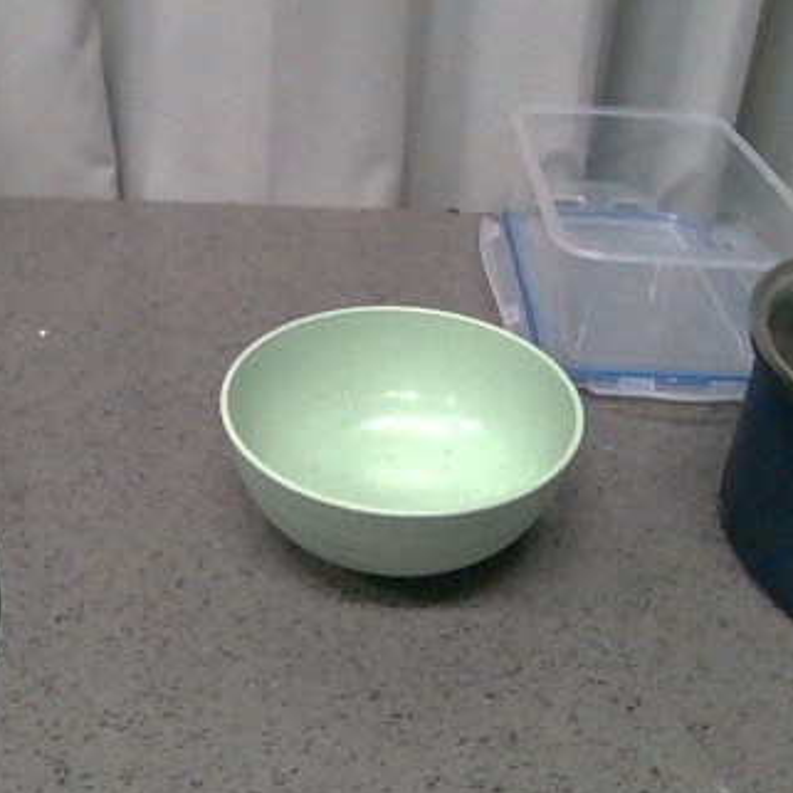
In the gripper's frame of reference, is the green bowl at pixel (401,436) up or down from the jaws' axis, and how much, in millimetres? Down 179 millimetres.
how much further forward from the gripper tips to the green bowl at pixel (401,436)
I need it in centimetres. 27.4 centimetres.
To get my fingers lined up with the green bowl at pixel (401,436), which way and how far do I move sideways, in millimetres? Right 34 millimetres.
